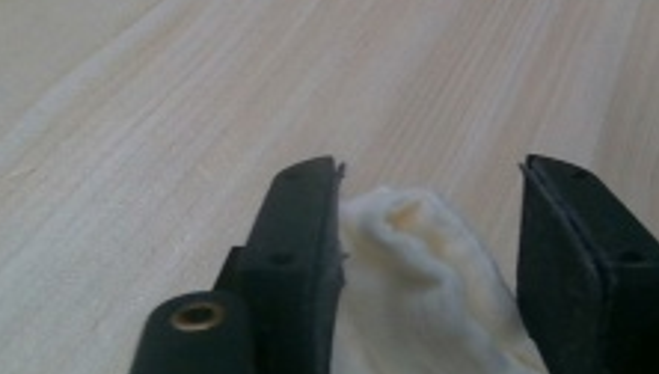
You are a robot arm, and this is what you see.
[INFO] the surface at (x=167, y=84) range from camera (mm): 155
[INFO] camera depth of the surface at (x=57, y=99) (mm): 145
[INFO] the surface at (x=393, y=158) distance from the surface at (x=167, y=84) (mm): 58
